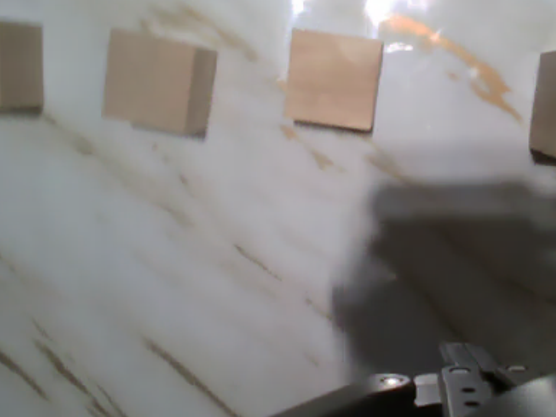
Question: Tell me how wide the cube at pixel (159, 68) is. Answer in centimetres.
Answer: 6.1 centimetres

